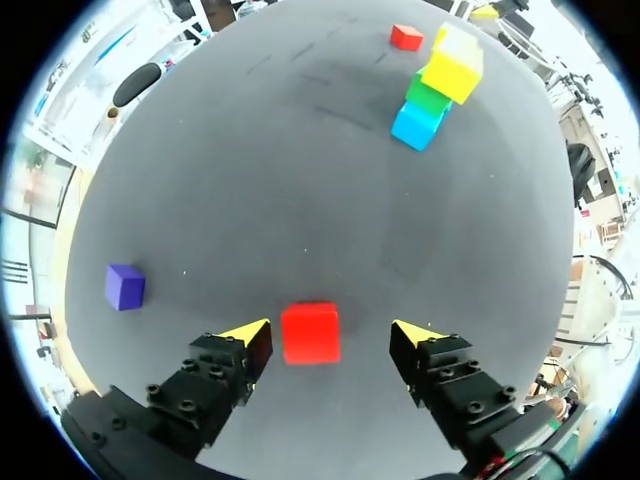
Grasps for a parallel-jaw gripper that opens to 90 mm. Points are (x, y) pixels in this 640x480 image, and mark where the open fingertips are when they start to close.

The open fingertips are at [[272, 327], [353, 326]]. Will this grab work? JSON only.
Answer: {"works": true}

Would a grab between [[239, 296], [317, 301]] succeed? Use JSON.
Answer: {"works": false, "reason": "finger_hits_object"}

